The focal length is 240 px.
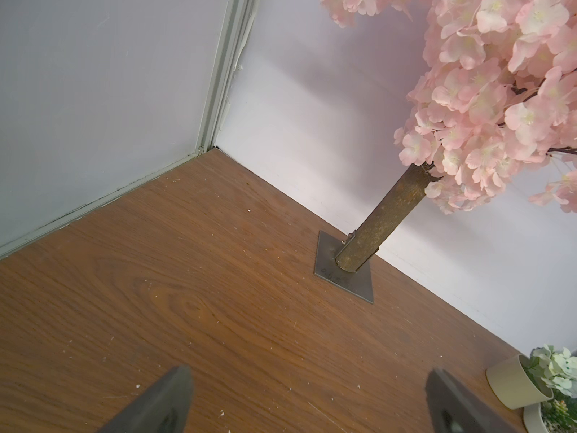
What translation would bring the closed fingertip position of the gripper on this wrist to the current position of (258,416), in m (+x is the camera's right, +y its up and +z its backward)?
(-0.043, -0.167, -0.188)

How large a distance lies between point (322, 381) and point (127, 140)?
47.5 centimetres

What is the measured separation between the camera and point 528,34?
0.651 feet

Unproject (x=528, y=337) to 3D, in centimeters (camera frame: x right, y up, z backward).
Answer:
(74.3, -34.8, -66.8)

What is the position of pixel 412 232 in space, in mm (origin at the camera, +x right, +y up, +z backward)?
(339, -42, -635)

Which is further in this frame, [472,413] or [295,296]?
[295,296]

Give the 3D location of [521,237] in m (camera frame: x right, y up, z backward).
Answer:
(0.591, -0.049, -0.569)

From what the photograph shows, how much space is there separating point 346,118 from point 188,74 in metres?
0.33

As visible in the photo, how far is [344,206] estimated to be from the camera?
65.8 cm

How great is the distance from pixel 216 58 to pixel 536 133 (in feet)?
1.81

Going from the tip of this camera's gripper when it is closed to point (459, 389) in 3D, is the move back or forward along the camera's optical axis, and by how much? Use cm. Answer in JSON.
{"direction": "back", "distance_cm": 2.1}

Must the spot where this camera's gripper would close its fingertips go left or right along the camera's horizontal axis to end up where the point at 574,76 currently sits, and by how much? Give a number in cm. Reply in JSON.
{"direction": "right", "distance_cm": 24.6}

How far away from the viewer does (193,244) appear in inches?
16.57

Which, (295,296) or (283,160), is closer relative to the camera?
(295,296)

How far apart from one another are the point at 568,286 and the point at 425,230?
16.11 inches

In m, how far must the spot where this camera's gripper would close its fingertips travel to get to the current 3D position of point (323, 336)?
0.34

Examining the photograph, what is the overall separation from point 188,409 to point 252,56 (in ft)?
2.06

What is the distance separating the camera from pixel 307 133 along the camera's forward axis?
1.995ft

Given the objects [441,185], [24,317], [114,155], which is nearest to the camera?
[24,317]

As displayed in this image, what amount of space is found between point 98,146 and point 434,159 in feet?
1.56

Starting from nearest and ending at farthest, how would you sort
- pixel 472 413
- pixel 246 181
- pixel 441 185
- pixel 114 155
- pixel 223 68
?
pixel 472 413 < pixel 441 185 < pixel 114 155 < pixel 223 68 < pixel 246 181

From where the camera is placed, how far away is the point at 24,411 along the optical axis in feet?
0.69

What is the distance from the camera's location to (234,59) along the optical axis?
557 millimetres

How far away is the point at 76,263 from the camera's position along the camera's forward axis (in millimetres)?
320

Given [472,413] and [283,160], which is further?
[283,160]

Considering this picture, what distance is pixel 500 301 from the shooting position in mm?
648

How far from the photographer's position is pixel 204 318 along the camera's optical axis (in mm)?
337
